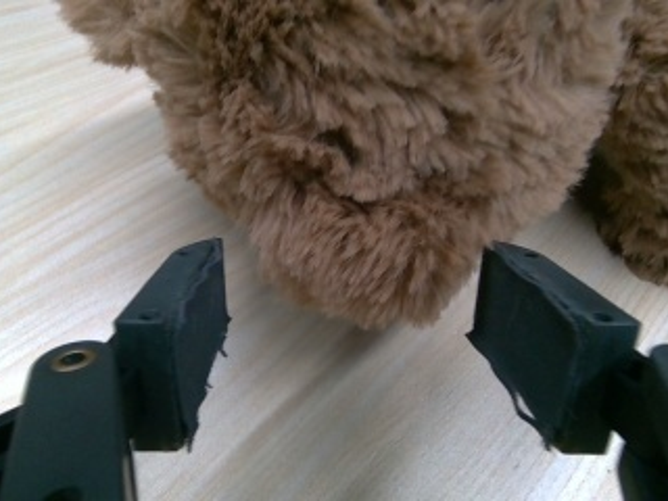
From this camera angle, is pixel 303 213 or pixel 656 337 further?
pixel 656 337

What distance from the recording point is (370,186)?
82 mm

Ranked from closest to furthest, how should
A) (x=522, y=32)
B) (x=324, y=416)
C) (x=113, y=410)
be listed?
(x=113, y=410) → (x=522, y=32) → (x=324, y=416)

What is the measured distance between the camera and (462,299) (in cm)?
15.7

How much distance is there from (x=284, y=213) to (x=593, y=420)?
62mm

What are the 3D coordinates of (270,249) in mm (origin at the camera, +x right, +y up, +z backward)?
(-13, 0, -91)

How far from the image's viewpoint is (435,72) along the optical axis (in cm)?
7.6

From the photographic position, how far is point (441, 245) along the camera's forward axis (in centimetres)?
8.8

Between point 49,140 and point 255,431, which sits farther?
point 49,140

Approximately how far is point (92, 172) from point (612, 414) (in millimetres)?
184

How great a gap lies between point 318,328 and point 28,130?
155 mm

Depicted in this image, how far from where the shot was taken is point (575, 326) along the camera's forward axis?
70 millimetres

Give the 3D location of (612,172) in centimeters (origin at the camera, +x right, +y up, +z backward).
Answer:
(10.1, 2.9, -16.9)

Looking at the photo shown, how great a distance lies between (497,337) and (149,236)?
0.399ft

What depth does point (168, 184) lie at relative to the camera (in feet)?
0.58

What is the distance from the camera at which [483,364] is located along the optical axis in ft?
0.47

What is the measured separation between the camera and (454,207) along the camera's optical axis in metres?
0.09
